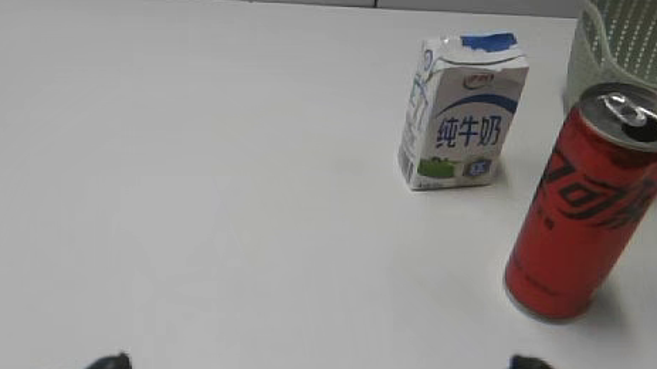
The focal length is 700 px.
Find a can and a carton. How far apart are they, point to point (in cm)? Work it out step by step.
Can: at (586, 223), depth ≈ 36.7 cm
Carton: at (461, 115), depth ≈ 45.7 cm
Difference across the image ≈ 8.3 cm
Depth difference = 45.7 − 36.7 = 9.0 cm
Distance = √(difference across the image² + depth difference²) = √(8.3² + 9.0²) = 12.2 cm
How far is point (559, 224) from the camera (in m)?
0.38
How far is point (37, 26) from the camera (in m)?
0.62
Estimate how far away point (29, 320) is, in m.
0.40
